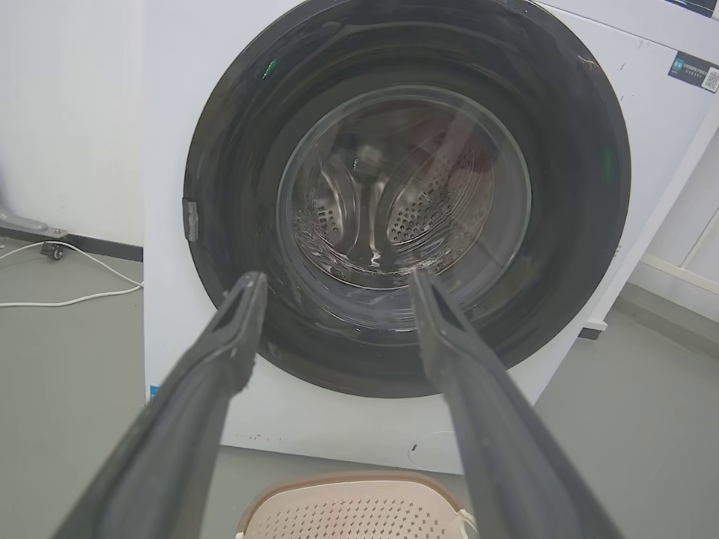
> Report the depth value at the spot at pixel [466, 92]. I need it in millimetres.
That's 372 millimetres.
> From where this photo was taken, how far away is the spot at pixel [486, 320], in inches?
19.3 inches from the camera.
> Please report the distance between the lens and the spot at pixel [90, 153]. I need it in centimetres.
It's 92.0 centimetres away.
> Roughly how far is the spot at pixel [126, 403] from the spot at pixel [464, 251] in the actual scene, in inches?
It's about 26.2 inches.
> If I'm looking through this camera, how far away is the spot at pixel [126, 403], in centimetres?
67.6 centimetres from the camera.
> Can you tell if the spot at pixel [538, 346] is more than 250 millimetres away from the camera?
yes
